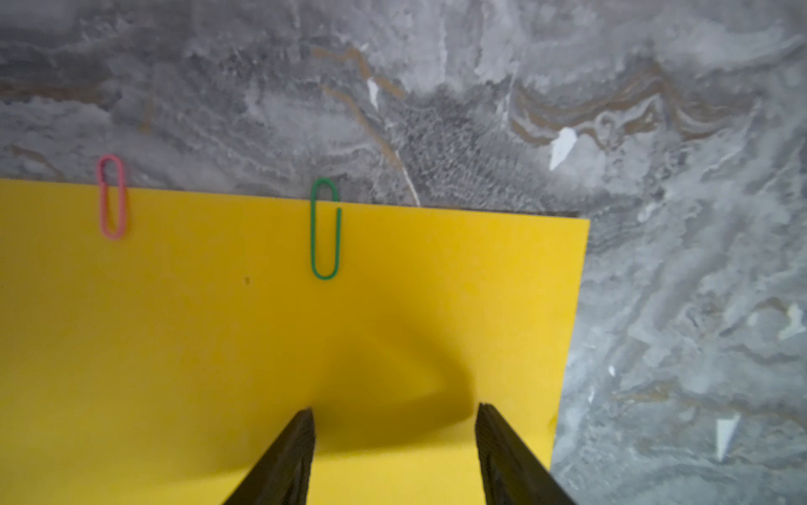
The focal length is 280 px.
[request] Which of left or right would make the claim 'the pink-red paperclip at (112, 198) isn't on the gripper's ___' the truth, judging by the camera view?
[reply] right
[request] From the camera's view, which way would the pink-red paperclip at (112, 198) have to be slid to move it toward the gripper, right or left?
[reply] right
